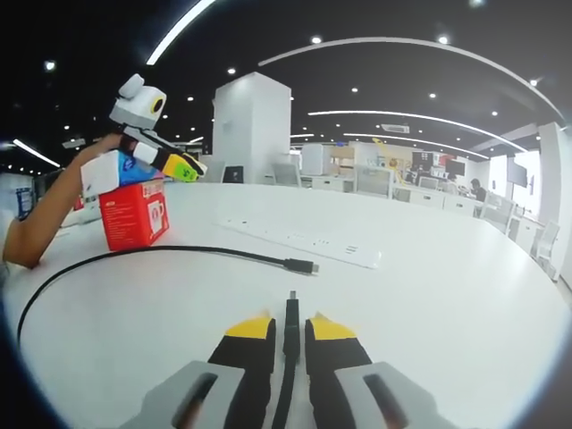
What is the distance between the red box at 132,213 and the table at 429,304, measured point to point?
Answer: 14.5 in.
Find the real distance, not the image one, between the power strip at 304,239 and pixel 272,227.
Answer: 2.8 in.
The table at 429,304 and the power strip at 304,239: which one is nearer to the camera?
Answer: The table.
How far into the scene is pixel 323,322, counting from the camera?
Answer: 3.7 in.
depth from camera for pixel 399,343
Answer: 3.7 in.
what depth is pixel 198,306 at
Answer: 5.2 in.
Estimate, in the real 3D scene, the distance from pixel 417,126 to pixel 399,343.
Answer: 254.3 in.
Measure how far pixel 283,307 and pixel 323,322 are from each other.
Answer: 2.1 in.
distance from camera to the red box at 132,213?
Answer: 7.9 in.
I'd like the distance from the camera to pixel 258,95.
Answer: 92.4 in.
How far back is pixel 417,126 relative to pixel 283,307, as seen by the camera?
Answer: 159.2 in.
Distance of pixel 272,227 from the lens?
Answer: 12.8 in.
